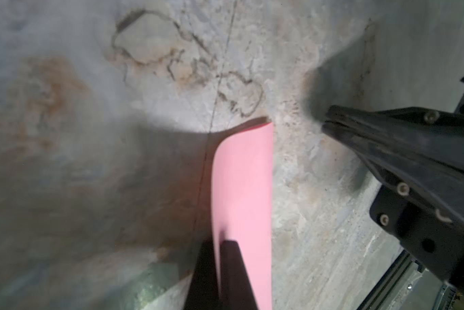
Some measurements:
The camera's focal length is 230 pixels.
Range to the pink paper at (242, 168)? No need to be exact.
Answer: 4 inches
